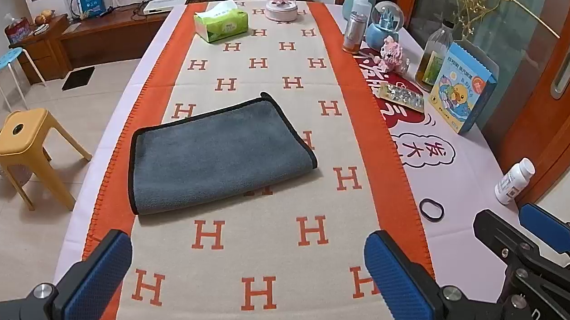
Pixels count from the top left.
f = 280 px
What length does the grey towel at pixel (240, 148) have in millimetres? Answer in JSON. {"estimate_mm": 296}
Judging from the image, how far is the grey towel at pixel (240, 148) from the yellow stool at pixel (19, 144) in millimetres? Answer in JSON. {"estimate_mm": 1095}
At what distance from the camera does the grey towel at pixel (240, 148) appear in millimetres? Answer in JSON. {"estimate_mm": 472}
